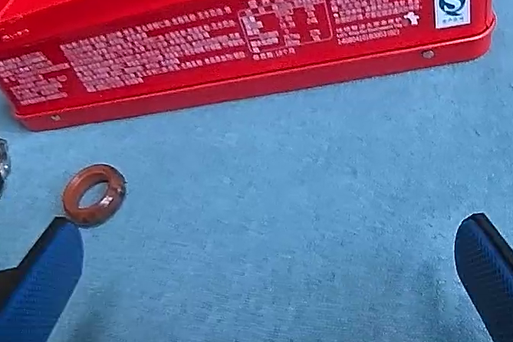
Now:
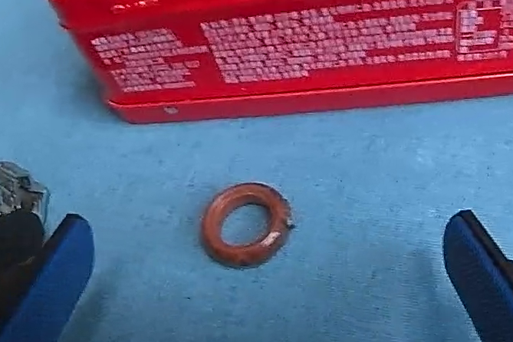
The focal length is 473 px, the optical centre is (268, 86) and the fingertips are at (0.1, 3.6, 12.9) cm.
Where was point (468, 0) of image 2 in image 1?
[243, 8]
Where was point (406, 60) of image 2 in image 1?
[211, 63]
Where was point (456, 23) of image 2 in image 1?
[241, 28]
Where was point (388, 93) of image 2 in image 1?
[204, 92]
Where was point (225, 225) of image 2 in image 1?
[80, 197]
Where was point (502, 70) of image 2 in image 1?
[296, 65]
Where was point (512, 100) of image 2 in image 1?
[317, 90]
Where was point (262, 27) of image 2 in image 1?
[100, 46]
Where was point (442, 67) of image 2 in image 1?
[243, 67]
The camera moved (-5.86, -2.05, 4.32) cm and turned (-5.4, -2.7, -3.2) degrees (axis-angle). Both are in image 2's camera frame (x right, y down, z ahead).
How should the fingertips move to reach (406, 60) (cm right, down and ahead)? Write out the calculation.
In image 1: (211, 63)
Lens distortion: small
Corrected for the turn = (211, 63) rotated by (5.4, 2.7, 3.2) degrees = (236, 16)
Parallax in x = 236 − 406 = -170 px
Pixels from centre = 236 − 268 = -32 px
Depth = (focal length × move right − pixels from centre × move ahead) / parallax = (473 × (-5.86) − (-32) × 4.32) / (-170) = (-2771.78 − (-138.24)) / (-170) = -2633.54 / (-170) = 15.5 cm
Right of the camera = (x − centre x) × depth / focal length = (406 − 268) × 15.5 / 473 = 4.5 cm
Down from the camera = (y − centre y) × depth / focal length = (60 − 86) × 15.5 / 473 = -0.9 cm
From the fingertips = (right, down, depth) − fingertips = (4.5, -0.9, 15.5) − (0.1, 3.6, 12.9) = (4.4, -4.5, 2.6) cm
Between the fingers? no
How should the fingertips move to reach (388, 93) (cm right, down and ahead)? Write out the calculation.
In image 1: (204, 92)
Lens distortion: small
Corrected for the turn = (204, 92) rotated by (5.4, 2.7, 3.2) degrees = (227, 44)
Parallax in x = 227 − 388 = -161 px
Pixels from centre = 227 − 268 = -41 px
Depth = (focal length × move right − pixels from centre × move ahead) / parallax = (473 × (-5.86) − (-41) × 4.32) / (-161) = (-2771.78 − (-177.12)) / (-161) = -2594.66 / (-161) = 16.1 cm
Right of the camera = (x − centre x) × depth / focal length = (388 − 268) × 16.1 / 473 = 4.1 cm
Down from the camera = (y − centre y) × depth / focal length = (93 − 86) × 16.1 / 473 = 0.2 cm
From the fingertips = (right, down, depth) − fingertips = (4.1, 0.2, 16.1) − (0.1, 3.6, 12.9) = (4.0, -3.4, 3.2) cm
Between the fingers? no
